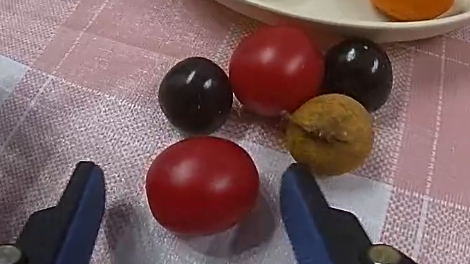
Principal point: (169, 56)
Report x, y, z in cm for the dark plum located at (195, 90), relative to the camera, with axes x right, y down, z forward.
(0.2, 0.6, 13.1)
